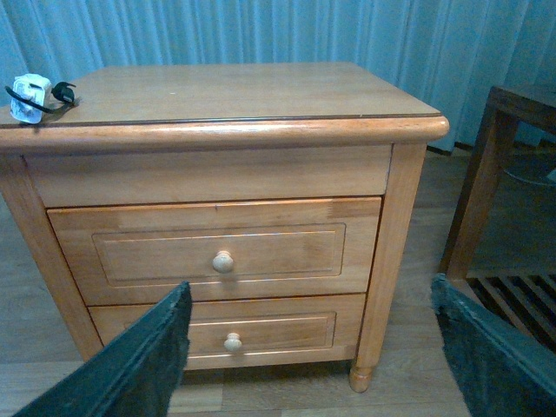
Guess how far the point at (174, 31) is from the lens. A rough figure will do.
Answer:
The camera is 1.21 metres from the point at (174, 31).
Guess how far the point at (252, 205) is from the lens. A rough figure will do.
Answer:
The camera is 0.38 metres from the point at (252, 205).
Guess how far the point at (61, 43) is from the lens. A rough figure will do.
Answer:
The camera is 1.18 metres from the point at (61, 43).
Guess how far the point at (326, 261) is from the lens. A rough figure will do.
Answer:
The camera is 0.44 metres from the point at (326, 261).
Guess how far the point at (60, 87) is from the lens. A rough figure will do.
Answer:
The camera is 0.38 metres from the point at (60, 87).
